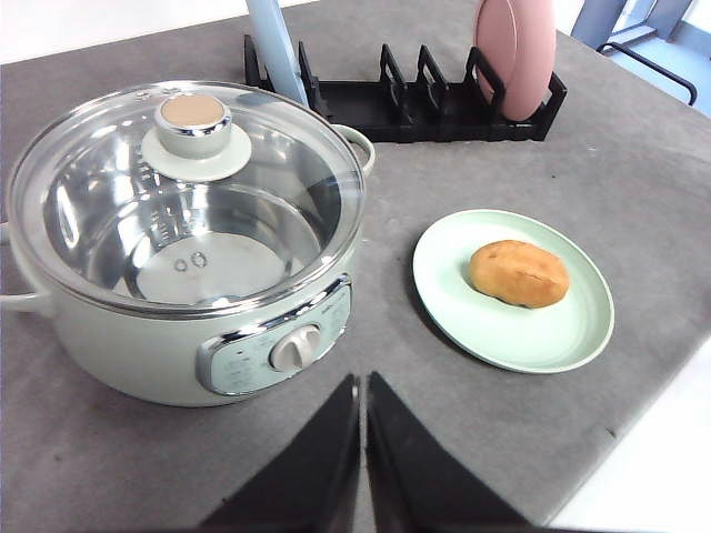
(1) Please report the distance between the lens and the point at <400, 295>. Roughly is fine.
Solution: 20in.
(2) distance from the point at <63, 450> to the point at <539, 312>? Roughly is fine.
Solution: 17in.
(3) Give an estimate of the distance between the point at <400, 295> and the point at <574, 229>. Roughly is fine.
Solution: 10in.
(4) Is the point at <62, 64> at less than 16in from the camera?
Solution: No.
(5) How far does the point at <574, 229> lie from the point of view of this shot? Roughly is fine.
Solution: 24in.
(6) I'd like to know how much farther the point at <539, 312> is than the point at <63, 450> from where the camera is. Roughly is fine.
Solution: 6in.
